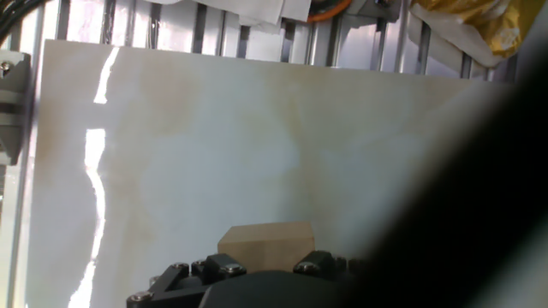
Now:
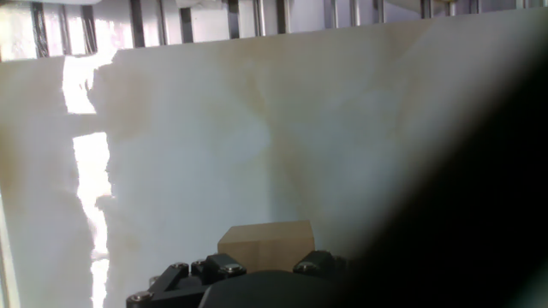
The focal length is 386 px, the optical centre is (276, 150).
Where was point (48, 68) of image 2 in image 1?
[107, 55]
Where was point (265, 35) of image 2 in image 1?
[313, 65]
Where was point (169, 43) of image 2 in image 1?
[224, 55]
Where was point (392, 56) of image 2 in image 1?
[428, 107]
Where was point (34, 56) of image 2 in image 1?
[97, 42]
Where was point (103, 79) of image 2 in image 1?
[155, 75]
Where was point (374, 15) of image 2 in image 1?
[417, 67]
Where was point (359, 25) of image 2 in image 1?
[401, 72]
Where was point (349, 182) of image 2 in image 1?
[366, 218]
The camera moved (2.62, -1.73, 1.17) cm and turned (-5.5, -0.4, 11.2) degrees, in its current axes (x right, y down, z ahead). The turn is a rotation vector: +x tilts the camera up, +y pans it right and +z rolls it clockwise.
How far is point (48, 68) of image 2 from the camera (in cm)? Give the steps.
In image 1: (107, 55)
Lens distortion: small
Corrected for the turn = (107, 55) rotated by (5.5, 0.4, -11.2) degrees = (87, 51)
Parallax in x = 87 - 48 = 39 px
Pixels from centre = 87 - 276 = -189 px
Depth = (focal length × move right - pixels from centre × move ahead) / parallax = (386 × 2.62 - (-189) × 1.17) / 39 = (1011.32 - (-221.13)) / 39 = 1232.45 / 39 = 31.6 cm
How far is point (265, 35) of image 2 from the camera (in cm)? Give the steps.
In image 1: (313, 65)
Lens distortion: small
Corrected for the turn = (313, 65) rotated by (5.5, 0.4, -11.2) degrees = (295, 19)
Parallax in x = 295 - 265 = 30 px
Pixels from centre = 295 - 276 = 19 px
Depth = (focal length × move right - pixels from centre × move ahead) / parallax = (386 × 2.62 - 19 × 1.17) / 30 = (1011.32 - 22.23) / 30 = 989.09 / 30 = 33.0 cm
